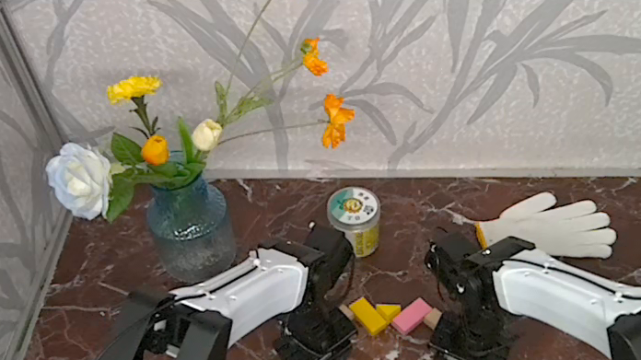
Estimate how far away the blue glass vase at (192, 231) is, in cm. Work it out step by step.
Physical size ≈ 11.2 cm
Endpoints: (155, 240), (229, 222)
Size in the image = √((229 - 155)² + (240 - 222)²) = 76 px
Focal length ≈ 680 px
Distance from the camera = focal length · physical size / size in the image = 680 · 11.2 / 76 = 100.2 cm
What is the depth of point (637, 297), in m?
0.61
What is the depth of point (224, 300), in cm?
60.4
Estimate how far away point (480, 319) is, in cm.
81.9
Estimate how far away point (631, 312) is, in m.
0.58
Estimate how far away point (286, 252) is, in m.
0.74
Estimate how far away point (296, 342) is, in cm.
81.5
